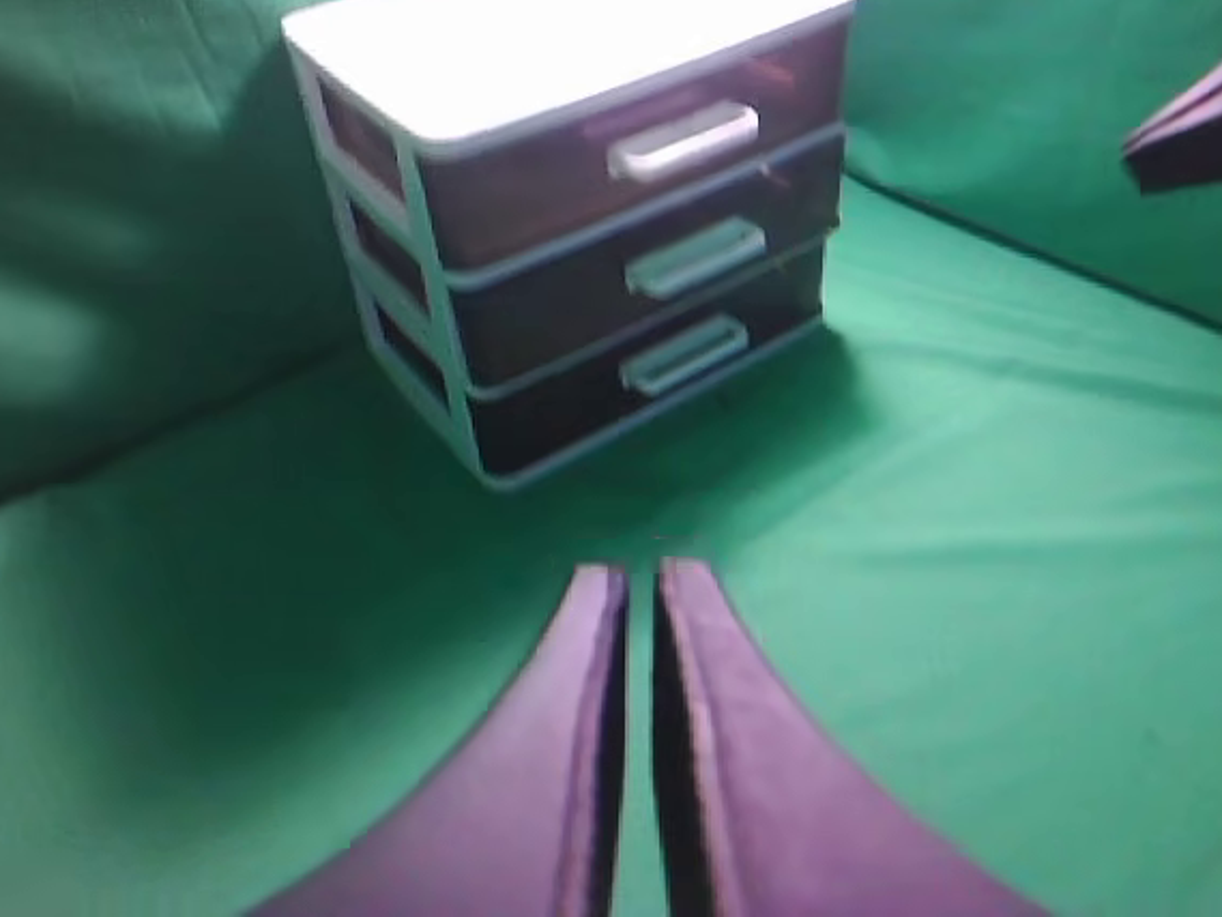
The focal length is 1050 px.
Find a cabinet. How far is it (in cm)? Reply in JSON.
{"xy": [585, 187], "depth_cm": 67.0}
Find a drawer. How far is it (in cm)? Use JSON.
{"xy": [647, 144], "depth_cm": 66.7}
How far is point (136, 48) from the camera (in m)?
0.703
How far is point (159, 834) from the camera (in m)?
0.593
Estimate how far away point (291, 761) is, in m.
0.623
